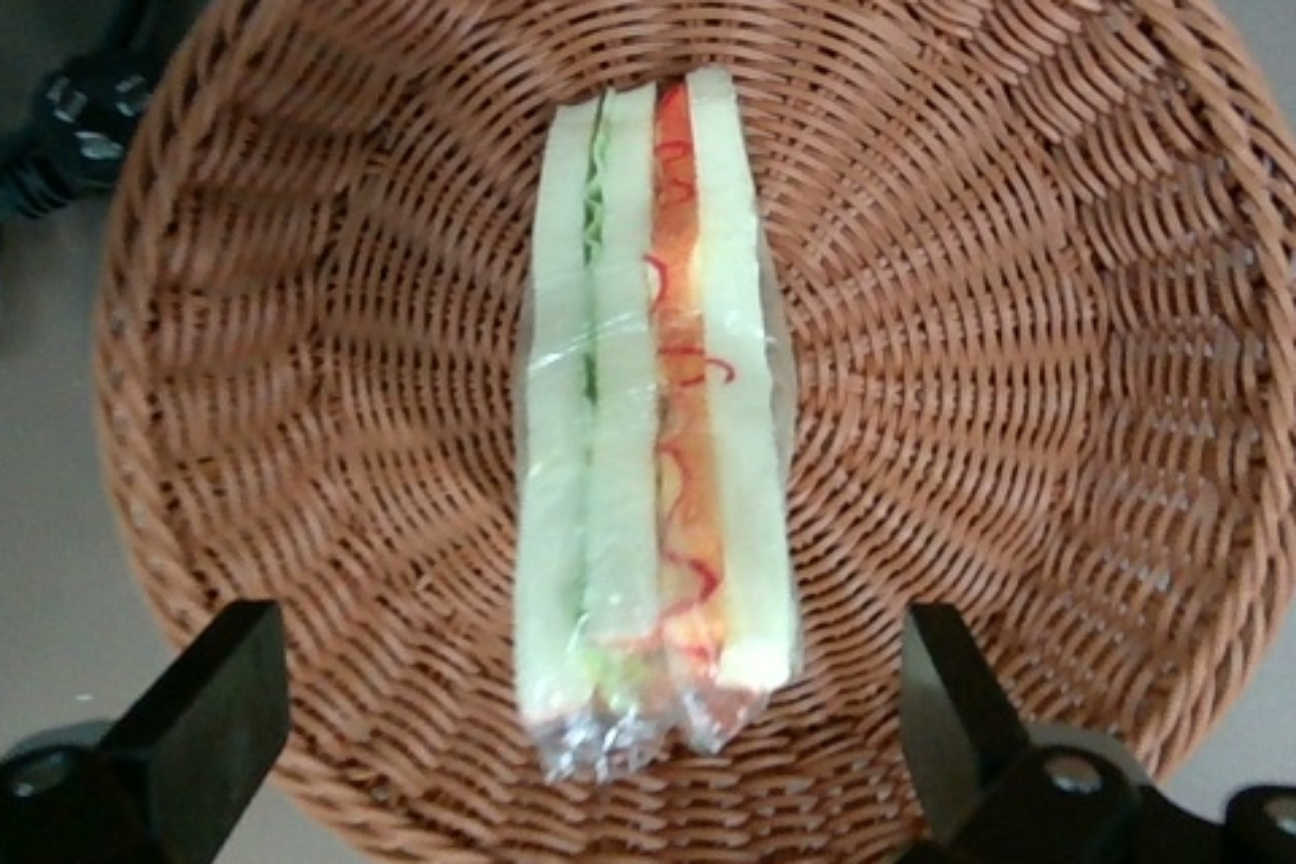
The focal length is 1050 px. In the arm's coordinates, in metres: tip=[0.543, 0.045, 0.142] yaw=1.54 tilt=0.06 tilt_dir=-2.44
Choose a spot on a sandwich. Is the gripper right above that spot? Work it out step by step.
Sandwich: pixel (646, 460)
Going straight down, the gripper lands at: (614, 566)
Error right in the image ≈ 0.005 m
Error up in the image ≈ 0.014 m
Image right, in the arm's axes = (cos(yaw), sin(yaw)) = (cos(1.54), sin(1.54)) = (0.031, 1.000)
Image up, in the arm's axes = (-sin(yaw), cos(yaw)) = (-1.000, 0.031)
Move = error right × image right + error up × image up = 0.005 × (0.031, 1.000) + 0.014 × (-1.000, 0.031) = (-0.014, 0.005) m
Target = tip + move = (0.543, 0.045) + (-0.014, 0.005) = (0.529, 0.050) m
Length of the move = √((-0.014)² + 0.005²) = 0.015 m
Lined up (within 0.02 m)? 0.015 < 0.02, so yes
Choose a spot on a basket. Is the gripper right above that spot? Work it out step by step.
Basket: pixel (1078, 133)
Going straight down, the gripper lands at: (614, 566)
Error right in the image ≈ 0.110 m
Error up in the image ≈ 0.075 m
Image right, in the arm's axes = (cos(yaw), sin(yaw)) = (cos(1.54), sin(1.54)) = (0.031, 1.000)
Image up, in the arm's axes = (-sin(yaw), cos(yaw)) = (-1.000, 0.031)
Move = error right × image right + error up × image up = 0.110 × (0.031, 1.000) + 0.075 × (-1.000, 0.031) = (-0.072, 0.112) m
Target = tip + move = (0.543, 0.045) + (-0.072, 0.112) = (0.471, 0.157) m
Length of the move = √((-0.072)² + 0.112²) = 0.133 m
Lined up (within 0.02 m)? 0.133 ≥ 0.02, so no
